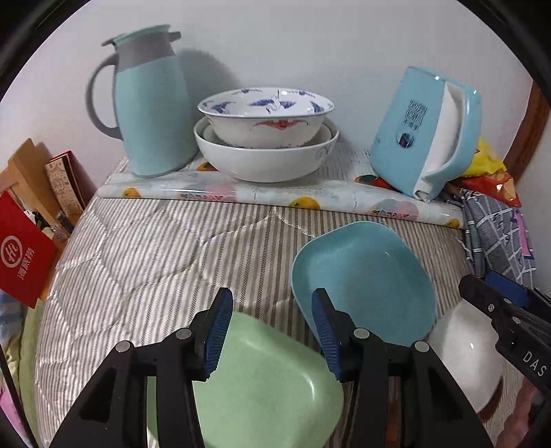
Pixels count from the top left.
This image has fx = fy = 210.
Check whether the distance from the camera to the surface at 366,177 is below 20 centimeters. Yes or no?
no

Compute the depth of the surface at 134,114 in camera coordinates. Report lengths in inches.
I'd estimate 8.2 inches.

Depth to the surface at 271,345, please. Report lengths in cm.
Roughly 14.9 centimeters from the viewpoint.

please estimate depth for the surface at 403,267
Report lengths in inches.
7.9 inches or so.

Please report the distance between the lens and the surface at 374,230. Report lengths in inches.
Its depth is about 8.6 inches.

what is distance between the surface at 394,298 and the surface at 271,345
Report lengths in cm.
13.8 centimeters or so.

